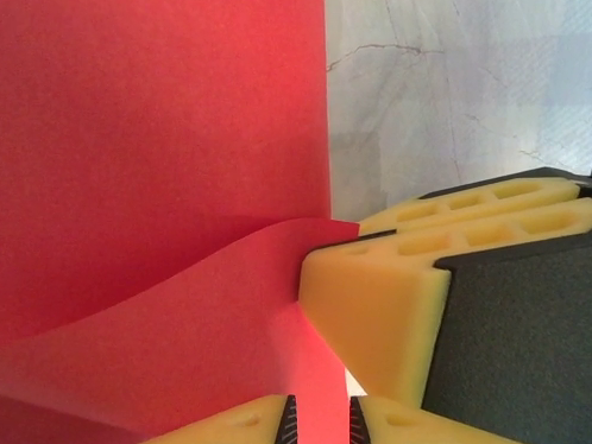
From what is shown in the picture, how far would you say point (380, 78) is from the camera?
0.395ft

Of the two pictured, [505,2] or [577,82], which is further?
[577,82]

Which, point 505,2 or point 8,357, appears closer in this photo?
point 8,357

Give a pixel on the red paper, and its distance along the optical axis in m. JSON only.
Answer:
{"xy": [136, 134], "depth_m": 0.077}

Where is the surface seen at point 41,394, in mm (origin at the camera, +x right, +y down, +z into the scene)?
(-40, 27, 73)

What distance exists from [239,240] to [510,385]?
0.187ft

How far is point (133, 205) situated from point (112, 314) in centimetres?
1.9

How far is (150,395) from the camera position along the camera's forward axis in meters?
0.086

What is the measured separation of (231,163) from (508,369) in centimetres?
6.3

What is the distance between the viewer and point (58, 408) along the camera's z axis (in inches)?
2.94

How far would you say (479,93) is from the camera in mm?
158

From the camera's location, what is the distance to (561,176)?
0.112m

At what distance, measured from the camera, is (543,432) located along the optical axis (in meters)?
0.080

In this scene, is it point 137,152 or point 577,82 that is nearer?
point 137,152

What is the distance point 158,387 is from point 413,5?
111 millimetres

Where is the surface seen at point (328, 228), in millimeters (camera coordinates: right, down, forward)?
(8, 2, 109)

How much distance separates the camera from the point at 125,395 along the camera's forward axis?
0.082 meters

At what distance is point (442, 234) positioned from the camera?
0.094 m
